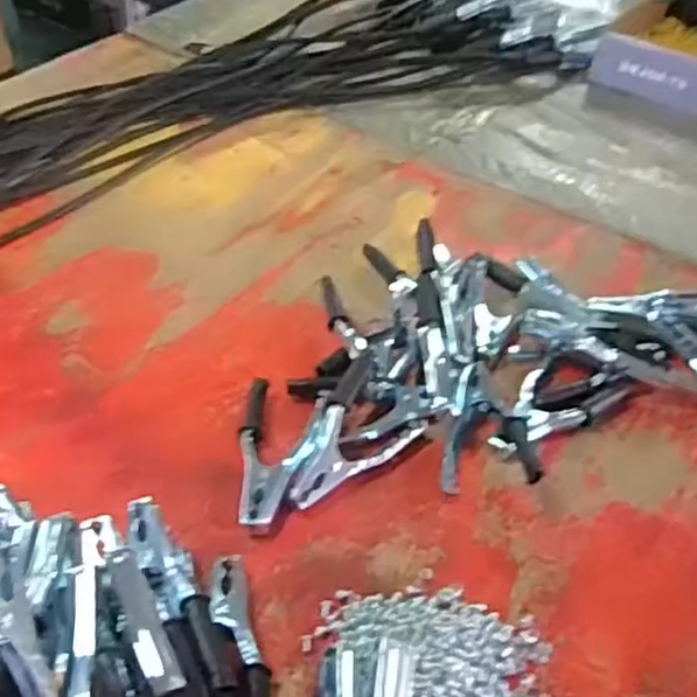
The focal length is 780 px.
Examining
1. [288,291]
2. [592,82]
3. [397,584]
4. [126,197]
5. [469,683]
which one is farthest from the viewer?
[592,82]

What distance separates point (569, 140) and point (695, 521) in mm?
614

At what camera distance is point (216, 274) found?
2.774 feet

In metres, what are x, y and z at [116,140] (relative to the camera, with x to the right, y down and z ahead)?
(-0.317, -0.280, 1.040)

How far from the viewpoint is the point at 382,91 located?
1180mm

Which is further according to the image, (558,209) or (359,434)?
(558,209)

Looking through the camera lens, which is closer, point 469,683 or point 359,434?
point 469,683

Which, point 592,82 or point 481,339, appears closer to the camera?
point 481,339

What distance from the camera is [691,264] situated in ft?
3.001

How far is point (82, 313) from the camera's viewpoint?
783 mm

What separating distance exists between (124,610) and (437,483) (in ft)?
0.940

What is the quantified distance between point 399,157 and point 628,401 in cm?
47.7

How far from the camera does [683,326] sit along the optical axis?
786 millimetres

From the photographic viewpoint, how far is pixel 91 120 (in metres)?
1.046

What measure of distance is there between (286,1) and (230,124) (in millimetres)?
397

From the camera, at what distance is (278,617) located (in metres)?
0.558

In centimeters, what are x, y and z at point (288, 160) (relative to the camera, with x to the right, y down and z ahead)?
(-8.1, -24.5, 102.0)

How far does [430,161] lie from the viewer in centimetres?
103.2

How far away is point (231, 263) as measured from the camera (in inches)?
33.99

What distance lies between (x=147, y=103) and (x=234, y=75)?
0.143 meters

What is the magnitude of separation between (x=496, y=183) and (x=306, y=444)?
506 mm

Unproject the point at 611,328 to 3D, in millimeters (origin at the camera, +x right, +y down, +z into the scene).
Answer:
(243, -18, 748)

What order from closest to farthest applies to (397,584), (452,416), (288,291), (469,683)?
(469,683)
(397,584)
(452,416)
(288,291)
